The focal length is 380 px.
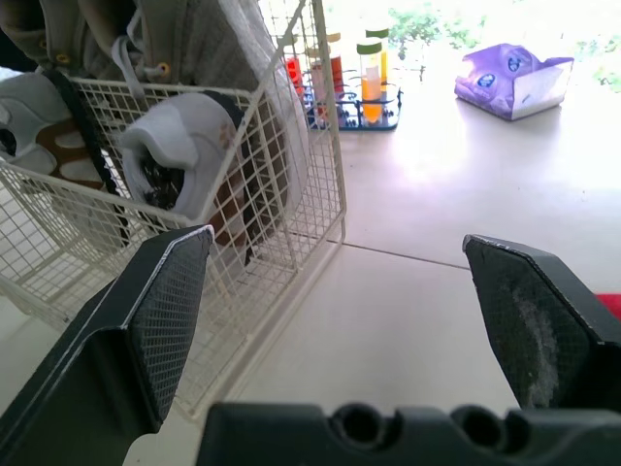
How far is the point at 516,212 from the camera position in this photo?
388 mm

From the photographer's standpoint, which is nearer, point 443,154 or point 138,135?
point 138,135

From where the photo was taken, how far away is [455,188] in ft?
1.44

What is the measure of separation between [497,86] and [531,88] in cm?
4.2

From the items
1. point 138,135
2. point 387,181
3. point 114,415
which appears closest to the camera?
point 114,415

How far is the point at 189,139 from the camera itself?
0.20 meters

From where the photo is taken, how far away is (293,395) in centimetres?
27.7

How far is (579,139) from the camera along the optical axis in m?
0.48

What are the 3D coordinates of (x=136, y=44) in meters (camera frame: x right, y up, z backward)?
(-0.108, 0.116, -0.234)

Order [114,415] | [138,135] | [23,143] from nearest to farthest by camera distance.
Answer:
[114,415] < [138,135] < [23,143]

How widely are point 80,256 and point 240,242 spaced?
254 mm

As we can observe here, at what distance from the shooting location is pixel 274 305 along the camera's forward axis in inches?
13.23

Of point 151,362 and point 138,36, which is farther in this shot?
point 138,36

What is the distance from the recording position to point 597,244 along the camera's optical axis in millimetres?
336

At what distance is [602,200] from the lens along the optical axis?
1.248 feet

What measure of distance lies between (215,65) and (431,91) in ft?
1.71

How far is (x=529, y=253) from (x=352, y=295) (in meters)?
0.27

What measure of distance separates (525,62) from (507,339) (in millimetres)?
537

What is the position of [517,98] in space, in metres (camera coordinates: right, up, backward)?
(0.274, 0.174, -0.494)

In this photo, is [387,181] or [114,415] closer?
[114,415]

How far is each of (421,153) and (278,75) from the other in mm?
320

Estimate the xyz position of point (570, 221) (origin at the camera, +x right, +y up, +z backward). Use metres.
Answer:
(0.254, 0.009, -0.365)

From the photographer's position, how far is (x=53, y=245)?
431 mm
